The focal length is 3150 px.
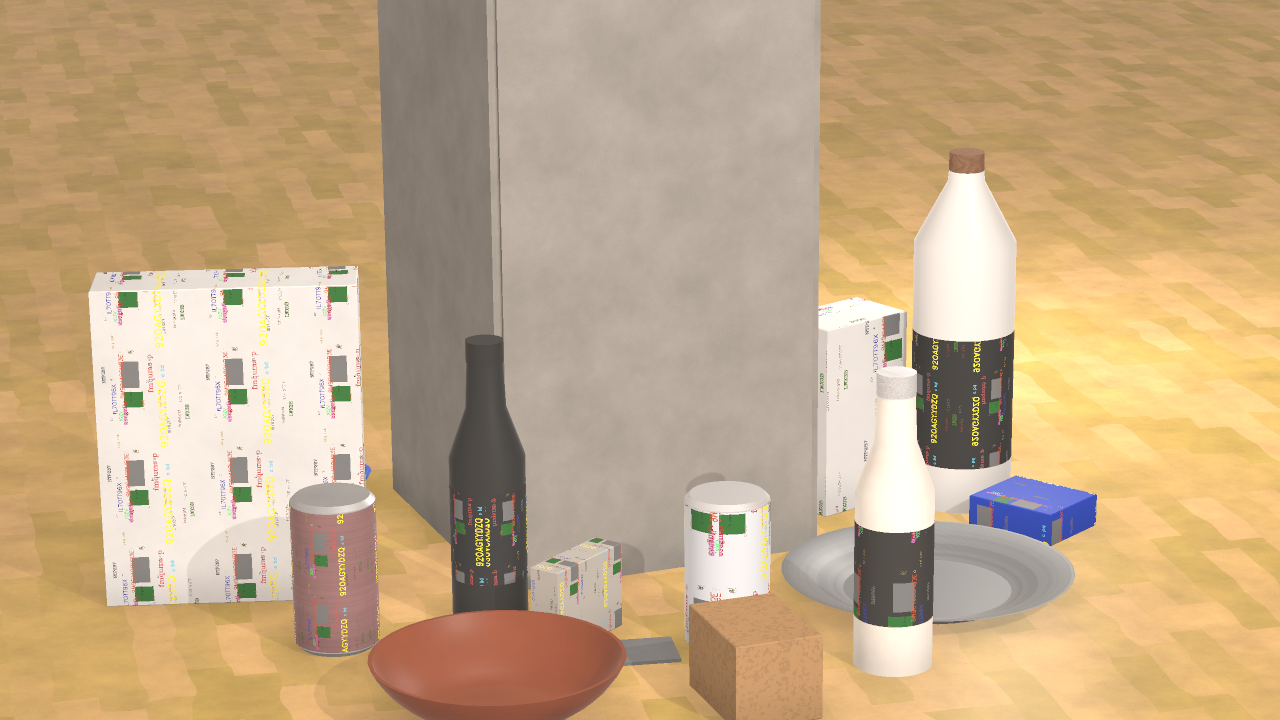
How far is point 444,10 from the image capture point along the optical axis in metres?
2.518

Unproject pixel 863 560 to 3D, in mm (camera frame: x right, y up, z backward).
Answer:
(167, -150, -2360)

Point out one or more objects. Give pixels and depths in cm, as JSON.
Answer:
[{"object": "plate", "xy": [963, 571], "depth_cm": 258.1}, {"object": "box", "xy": [1034, 509], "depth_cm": 265.3}]

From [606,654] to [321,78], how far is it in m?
2.415

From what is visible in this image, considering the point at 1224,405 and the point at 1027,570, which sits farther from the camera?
the point at 1224,405

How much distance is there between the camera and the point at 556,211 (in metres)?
2.483

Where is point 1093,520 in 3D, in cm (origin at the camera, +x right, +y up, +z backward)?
(38.8, -13.7, -269.4)

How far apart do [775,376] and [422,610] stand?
0.350m

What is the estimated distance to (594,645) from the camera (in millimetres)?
2354

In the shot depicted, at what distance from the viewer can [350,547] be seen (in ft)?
7.864

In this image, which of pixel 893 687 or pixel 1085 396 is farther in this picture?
pixel 1085 396

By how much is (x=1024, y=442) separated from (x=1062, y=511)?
0.905 ft

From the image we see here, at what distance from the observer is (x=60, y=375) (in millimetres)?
3162

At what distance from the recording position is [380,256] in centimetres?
361.2

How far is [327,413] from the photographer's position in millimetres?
2498

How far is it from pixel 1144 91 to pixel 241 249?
146.5 centimetres

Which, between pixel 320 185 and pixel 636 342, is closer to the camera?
pixel 636 342

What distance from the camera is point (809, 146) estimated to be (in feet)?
8.373
